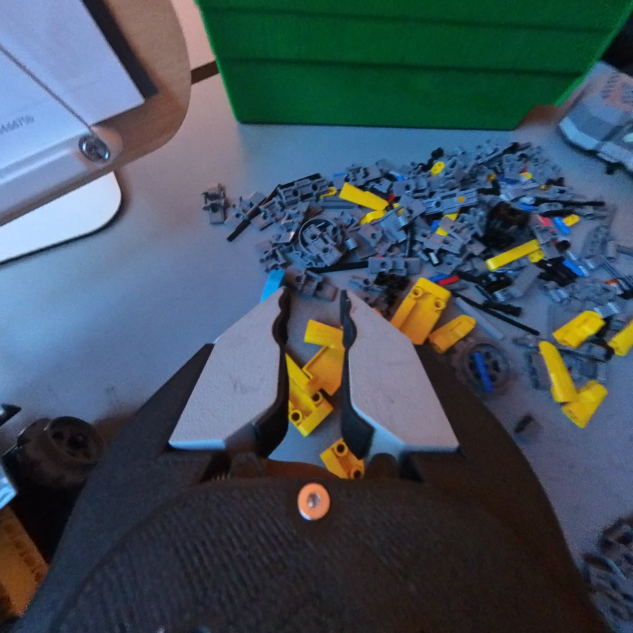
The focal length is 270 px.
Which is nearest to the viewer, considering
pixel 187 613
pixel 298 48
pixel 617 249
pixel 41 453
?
pixel 187 613

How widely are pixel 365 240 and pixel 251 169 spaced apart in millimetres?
116

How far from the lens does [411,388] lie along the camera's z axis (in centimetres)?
7.7

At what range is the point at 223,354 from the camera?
89 mm

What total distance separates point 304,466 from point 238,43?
28.0 cm

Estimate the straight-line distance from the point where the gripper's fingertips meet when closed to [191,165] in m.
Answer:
0.168

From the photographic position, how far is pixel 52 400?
15.7 centimetres

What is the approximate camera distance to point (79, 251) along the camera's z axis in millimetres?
190

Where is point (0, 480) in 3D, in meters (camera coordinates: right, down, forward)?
(-0.109, 0.056, 0.091)

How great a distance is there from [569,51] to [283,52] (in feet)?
0.680

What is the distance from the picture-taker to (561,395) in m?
0.168

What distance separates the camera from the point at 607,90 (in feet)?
0.719

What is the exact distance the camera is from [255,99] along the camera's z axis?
220mm

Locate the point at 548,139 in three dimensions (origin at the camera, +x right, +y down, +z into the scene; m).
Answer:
(0.222, -0.170, 0.255)

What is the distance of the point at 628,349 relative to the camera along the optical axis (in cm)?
18.8

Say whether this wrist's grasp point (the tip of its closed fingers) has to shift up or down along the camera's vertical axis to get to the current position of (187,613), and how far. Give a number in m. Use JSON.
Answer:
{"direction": "down", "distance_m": 0.058}

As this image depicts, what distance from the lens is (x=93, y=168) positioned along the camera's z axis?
131 millimetres

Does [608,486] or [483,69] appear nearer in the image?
[608,486]

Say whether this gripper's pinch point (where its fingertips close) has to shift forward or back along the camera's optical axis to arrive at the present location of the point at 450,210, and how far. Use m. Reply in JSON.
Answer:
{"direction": "forward", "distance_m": 0.054}

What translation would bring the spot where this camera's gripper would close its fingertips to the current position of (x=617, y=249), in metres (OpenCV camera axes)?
(0.236, -0.038, 0.056)

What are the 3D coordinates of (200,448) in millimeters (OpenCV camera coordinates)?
(-27, 31, 63)

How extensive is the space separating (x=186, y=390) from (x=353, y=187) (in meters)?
0.192

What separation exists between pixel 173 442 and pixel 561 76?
34.8 cm

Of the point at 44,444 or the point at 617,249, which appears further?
the point at 617,249

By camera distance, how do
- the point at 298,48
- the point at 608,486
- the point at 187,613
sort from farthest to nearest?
the point at 298,48
the point at 608,486
the point at 187,613

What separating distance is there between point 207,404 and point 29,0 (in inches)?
7.04

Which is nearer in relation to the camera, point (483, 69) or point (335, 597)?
point (335, 597)
